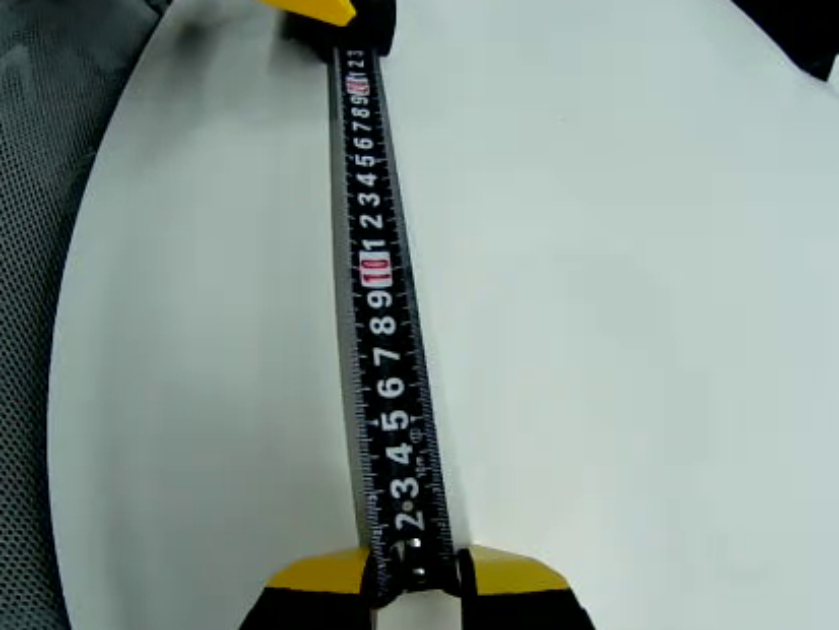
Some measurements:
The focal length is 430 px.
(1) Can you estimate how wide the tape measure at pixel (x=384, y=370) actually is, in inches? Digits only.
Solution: 0.9
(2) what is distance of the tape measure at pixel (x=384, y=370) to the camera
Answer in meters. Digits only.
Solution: 0.125
